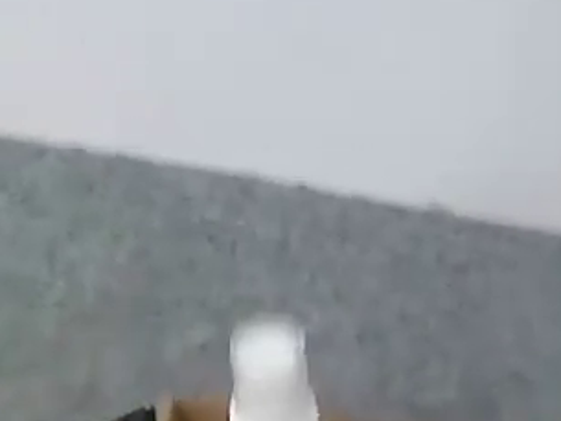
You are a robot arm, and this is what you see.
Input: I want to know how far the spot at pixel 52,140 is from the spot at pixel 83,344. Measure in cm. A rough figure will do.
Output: I'd say 15 cm.
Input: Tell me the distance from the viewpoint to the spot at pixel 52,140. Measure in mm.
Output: About 467 mm.
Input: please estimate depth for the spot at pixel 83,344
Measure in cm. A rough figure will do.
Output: Maybe 36 cm.
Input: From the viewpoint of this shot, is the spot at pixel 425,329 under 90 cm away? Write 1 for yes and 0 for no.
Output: 1
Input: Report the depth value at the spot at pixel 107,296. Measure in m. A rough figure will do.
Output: I'd estimate 0.39 m.
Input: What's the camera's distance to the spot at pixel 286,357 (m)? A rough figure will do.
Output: Looks like 0.19 m.
